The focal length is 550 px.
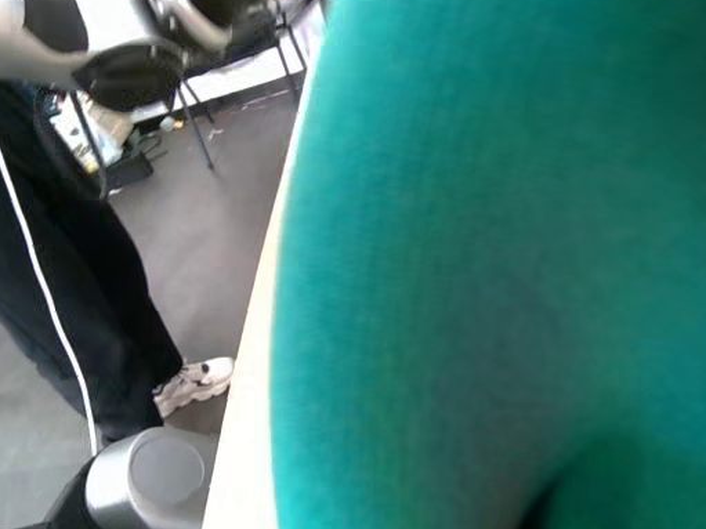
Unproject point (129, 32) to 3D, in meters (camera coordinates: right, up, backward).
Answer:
(-0.124, 0.129, -0.312)

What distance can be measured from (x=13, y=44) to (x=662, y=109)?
341 millimetres

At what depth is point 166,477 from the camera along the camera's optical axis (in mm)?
410

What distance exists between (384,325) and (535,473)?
0.078 ft

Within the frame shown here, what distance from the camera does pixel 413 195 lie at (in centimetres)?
4.9

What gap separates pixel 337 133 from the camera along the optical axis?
0.049 meters

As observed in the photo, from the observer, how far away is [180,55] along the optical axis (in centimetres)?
32.3

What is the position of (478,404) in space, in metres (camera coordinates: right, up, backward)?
(0.013, -0.014, -0.055)

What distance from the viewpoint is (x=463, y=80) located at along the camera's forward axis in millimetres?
46

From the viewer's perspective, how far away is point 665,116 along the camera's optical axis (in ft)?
0.158

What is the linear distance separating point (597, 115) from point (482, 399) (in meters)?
0.029

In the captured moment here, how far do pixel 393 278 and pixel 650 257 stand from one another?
25mm

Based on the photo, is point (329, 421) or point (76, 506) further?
point (76, 506)

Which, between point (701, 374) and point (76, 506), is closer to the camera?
point (701, 374)

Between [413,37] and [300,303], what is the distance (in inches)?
1.00

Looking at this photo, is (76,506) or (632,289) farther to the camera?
(76,506)

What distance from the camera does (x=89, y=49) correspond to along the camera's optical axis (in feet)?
1.019

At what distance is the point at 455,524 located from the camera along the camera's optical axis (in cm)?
5.2

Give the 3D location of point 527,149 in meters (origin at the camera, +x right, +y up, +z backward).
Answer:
(0.016, 0.010, -0.050)

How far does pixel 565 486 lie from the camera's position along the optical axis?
0.058 m
